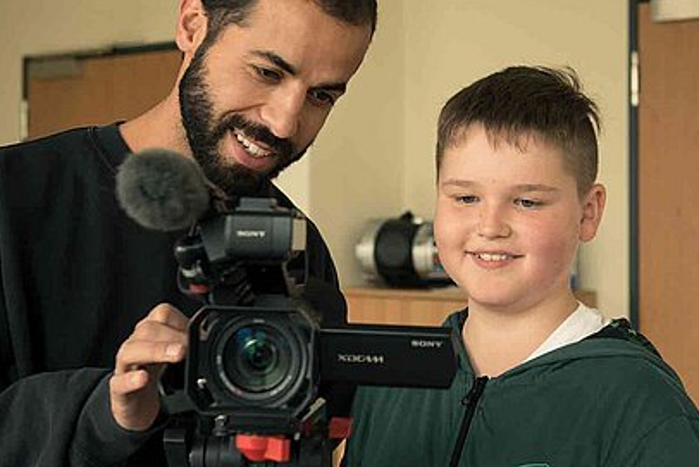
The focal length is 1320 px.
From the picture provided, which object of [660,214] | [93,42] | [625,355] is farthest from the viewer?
[93,42]

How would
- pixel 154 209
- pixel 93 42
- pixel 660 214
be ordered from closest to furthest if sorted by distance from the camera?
pixel 154 209, pixel 660 214, pixel 93 42

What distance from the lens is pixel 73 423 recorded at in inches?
48.7

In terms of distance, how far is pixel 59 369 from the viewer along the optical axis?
144 cm

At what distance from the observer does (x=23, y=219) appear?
1449mm

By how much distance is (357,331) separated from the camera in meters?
1.13

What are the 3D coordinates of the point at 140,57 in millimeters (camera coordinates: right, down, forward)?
(-856, -719, 5411)

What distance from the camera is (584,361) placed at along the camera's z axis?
4.88 feet

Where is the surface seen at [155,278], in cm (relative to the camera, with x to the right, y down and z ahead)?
(-22, 5, 149)

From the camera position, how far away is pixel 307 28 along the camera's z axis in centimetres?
145

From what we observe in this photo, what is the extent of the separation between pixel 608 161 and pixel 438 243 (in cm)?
280

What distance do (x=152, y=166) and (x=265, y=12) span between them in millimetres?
436

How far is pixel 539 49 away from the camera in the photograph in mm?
4427

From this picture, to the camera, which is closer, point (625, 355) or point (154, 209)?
point (154, 209)

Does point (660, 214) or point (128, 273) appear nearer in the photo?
point (128, 273)

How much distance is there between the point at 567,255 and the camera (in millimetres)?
1540

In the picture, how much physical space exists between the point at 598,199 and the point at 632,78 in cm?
270

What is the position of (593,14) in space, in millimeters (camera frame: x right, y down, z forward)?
(795, -714, 4307)

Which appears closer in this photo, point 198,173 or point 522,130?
point 198,173

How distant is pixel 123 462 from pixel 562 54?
335 centimetres

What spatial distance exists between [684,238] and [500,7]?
1.04 m

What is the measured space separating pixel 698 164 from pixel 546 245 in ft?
8.98

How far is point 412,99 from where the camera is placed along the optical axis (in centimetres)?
479
